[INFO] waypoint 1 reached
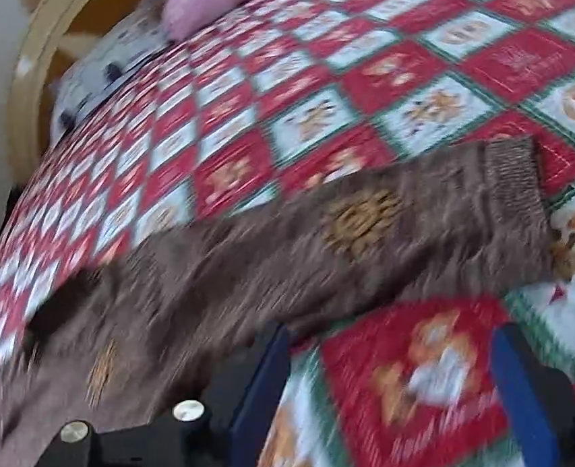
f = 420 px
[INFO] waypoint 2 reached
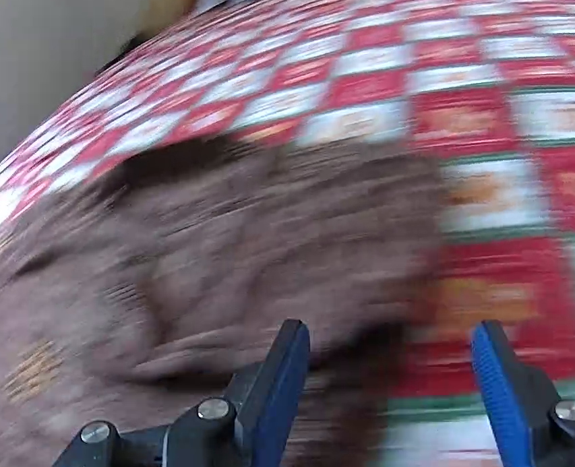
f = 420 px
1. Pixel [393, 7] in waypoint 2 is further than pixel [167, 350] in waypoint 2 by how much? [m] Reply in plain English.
From the camera, pixel [393, 7] in waypoint 2 is more distant than pixel [167, 350] in waypoint 2 by 0.448 metres.
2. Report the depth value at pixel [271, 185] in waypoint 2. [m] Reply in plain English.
Looking through the camera, pixel [271, 185] in waypoint 2 is about 0.308 metres away.
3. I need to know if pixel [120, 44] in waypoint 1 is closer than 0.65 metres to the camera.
No.
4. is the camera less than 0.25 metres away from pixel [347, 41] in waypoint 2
No.
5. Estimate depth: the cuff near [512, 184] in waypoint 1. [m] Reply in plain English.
The cuff near [512, 184] in waypoint 1 has a depth from the camera of 0.211 metres.
